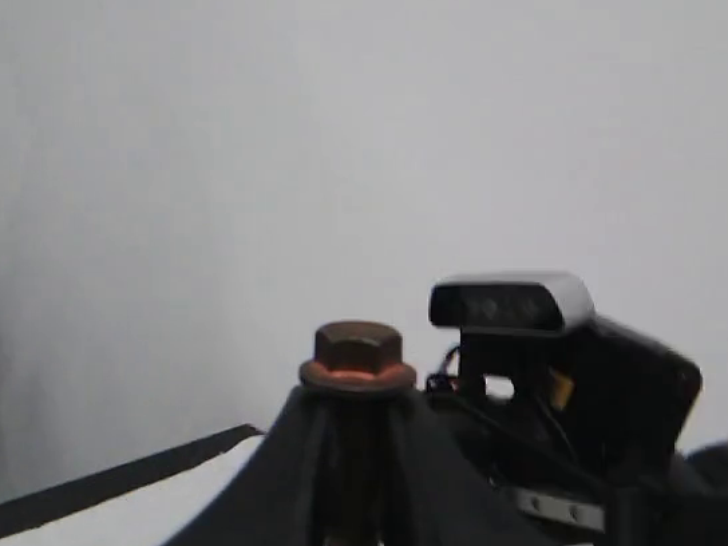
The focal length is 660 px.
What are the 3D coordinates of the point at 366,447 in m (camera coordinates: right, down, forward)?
(0.000, 0.028, 0.108)

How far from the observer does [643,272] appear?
63.6cm

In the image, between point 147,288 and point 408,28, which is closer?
point 408,28

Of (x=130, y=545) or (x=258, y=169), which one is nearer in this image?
(x=130, y=545)

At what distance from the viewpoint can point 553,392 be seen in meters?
0.301

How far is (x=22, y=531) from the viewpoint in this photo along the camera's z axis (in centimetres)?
62.1

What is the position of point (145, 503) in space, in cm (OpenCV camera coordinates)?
(-23.6, 24.8, 71.9)

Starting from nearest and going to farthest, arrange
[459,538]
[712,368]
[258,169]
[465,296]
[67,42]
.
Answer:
[459,538] < [465,296] < [712,368] < [258,169] < [67,42]

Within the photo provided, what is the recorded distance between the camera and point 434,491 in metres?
0.082

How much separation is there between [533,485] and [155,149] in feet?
2.796

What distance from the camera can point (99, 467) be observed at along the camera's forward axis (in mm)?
1121

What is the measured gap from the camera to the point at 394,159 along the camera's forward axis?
0.758 metres

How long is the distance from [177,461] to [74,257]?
46.6 centimetres

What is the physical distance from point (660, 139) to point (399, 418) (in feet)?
1.915

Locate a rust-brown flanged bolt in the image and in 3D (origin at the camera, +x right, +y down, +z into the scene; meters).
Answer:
(355, 359), at (-0.001, 0.014, 0.111)

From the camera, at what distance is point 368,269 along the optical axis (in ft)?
2.654

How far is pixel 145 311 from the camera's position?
104.0 cm

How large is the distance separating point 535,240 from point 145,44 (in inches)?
25.32
